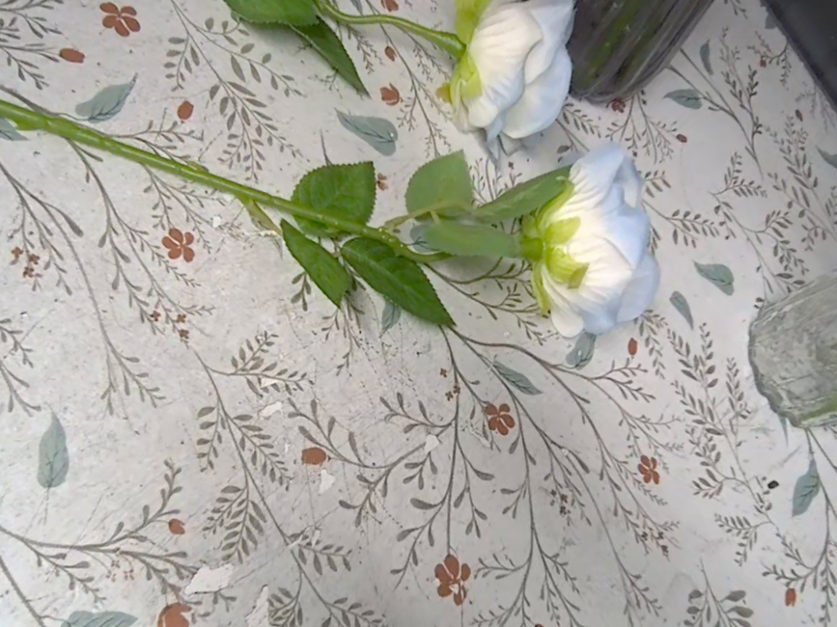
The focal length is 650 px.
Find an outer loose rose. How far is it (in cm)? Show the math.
Pixel: (598, 239)
Endpoints: (543, 252), (652, 229)
Size in the image = sqrt((652 - 543)^2 + (252 - 229)^2) = 111 px
Actual size: about 5.1 cm
Depth = focal length * actual size / size in the image = 650 * 5.1 / 111 = 29.9 cm
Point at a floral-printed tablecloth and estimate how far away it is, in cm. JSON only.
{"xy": [223, 535], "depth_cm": 25.7}
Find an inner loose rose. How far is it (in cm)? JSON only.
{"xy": [517, 63], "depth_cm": 30.0}
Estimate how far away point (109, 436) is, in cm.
25.0
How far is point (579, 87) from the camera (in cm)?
37.5
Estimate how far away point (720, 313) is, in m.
0.391
